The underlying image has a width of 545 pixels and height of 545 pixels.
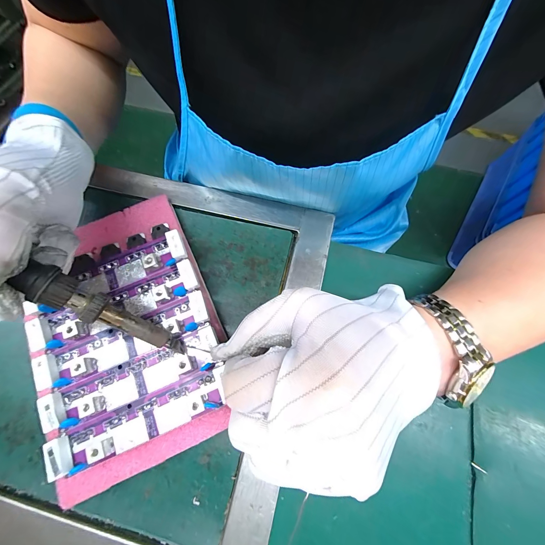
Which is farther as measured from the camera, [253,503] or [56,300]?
[253,503]

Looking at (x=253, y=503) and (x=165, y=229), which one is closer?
(x=253, y=503)

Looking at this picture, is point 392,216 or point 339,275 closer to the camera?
point 339,275

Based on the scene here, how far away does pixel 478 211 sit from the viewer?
101.4 centimetres

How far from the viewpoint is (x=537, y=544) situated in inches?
6.51

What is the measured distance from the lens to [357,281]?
0.22 meters

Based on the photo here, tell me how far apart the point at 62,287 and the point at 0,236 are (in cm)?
3.5

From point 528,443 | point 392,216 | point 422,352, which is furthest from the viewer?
point 392,216

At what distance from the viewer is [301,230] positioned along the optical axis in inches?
9.36

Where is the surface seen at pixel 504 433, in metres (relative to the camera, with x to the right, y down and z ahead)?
(0.163, 0.114, 0.187)

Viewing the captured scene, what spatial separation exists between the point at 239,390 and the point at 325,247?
0.500 feet

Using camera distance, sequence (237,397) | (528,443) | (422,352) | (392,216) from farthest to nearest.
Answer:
1. (392,216)
2. (528,443)
3. (422,352)
4. (237,397)

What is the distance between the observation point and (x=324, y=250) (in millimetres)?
231

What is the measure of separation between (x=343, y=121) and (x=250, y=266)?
0.13 metres

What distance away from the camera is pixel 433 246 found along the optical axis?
44.33 inches

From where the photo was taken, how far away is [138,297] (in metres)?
0.20

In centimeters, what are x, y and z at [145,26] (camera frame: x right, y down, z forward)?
(-8.0, -15.4, 16.9)

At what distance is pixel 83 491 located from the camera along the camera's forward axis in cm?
17.3

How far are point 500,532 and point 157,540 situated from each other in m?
0.22

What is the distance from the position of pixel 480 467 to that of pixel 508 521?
0.101 feet

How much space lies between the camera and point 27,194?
137 millimetres

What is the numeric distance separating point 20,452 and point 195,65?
0.970 ft

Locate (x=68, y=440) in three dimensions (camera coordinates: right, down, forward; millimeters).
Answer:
(-134, 111, 171)
